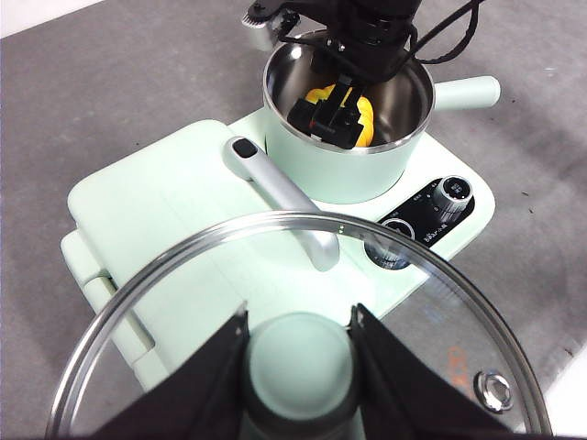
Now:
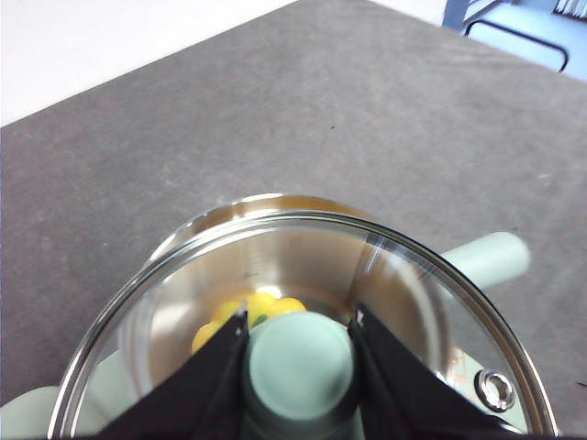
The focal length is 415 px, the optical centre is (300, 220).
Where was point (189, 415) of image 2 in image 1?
on the gripper
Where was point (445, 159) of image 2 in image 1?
[474, 47]
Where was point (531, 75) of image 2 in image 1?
out of view
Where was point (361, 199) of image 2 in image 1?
hidden
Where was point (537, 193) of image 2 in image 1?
[540, 80]
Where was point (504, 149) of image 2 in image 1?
[525, 45]
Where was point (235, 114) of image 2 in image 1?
out of view
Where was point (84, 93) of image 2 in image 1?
out of view
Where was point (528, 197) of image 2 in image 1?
[532, 81]
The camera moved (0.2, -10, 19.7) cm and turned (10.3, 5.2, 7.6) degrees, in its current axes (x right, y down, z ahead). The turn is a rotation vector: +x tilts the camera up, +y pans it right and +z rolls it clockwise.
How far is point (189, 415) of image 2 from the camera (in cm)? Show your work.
Same point in image 1: it moves with the camera, so can't triangulate
Estimated depth ≈ 7.3 cm
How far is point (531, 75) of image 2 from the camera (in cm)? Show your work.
Same point in image 1: out of view, so can't triangulate
Estimated depth ≈ 65.3 cm
